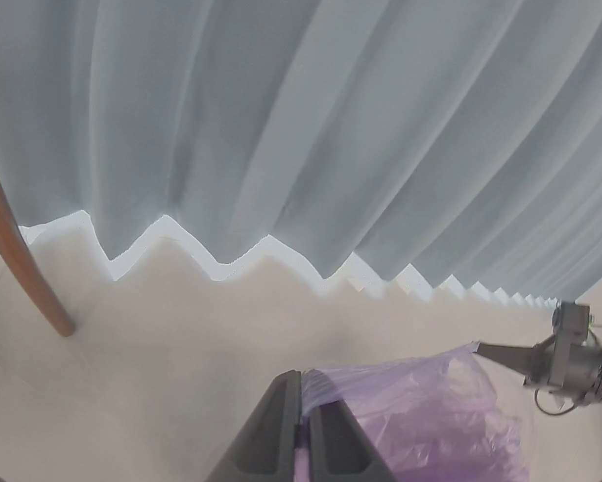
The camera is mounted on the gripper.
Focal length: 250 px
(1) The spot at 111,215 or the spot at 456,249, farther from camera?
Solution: spot at 456,249
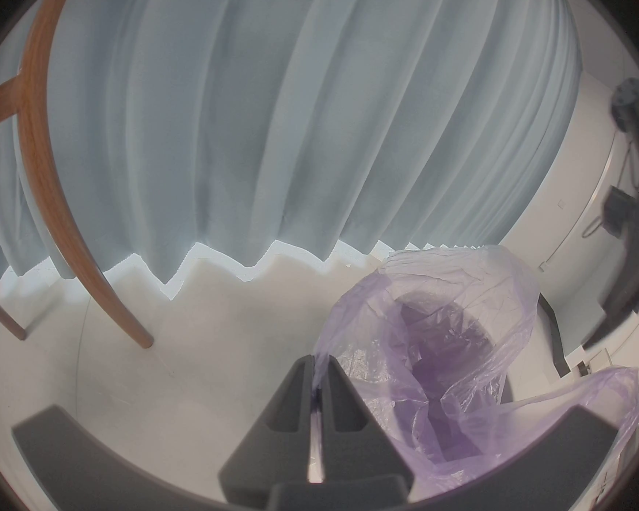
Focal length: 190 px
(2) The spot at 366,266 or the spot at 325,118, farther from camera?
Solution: spot at 366,266
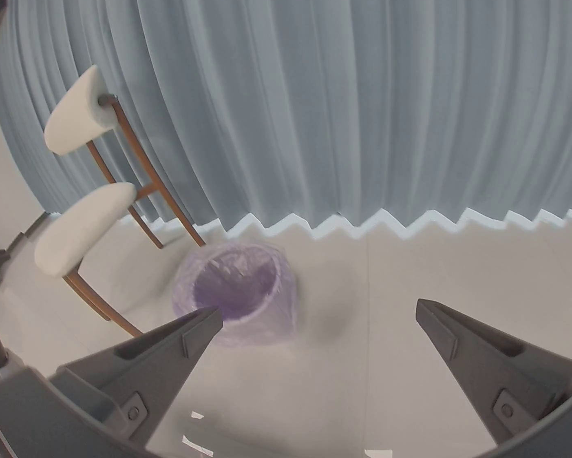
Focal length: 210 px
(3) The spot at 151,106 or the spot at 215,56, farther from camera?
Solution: spot at 151,106
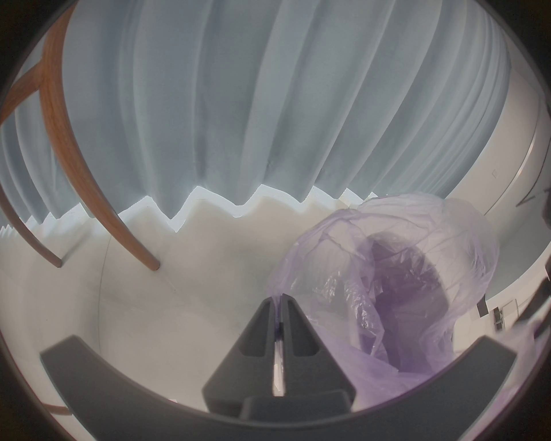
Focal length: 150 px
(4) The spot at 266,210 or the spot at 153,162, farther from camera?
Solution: spot at 266,210
